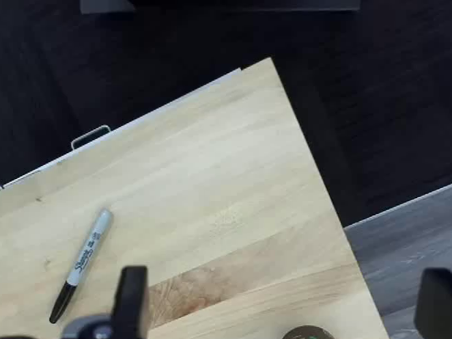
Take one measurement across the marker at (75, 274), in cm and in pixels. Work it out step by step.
Physical size ≈ 13.4 cm
Opposite edges: (52, 323), (108, 210)
Apparent size = √((108 − 52)² + (323 − 210)²) = 126 px
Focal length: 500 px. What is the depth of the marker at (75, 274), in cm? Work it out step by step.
Distance from the camera = focal length × physical size ÷ apparent size = 500 × 13.4 ÷ 126 = 53.2 cm
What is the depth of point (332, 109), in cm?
125.5
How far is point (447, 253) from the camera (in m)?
1.299
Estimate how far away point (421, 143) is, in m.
1.243
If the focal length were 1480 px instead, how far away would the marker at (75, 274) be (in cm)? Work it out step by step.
Distance from the camera = focal length × physical size ÷ apparent size = 1480 × 13.4 ÷ 126 = 157.4 cm
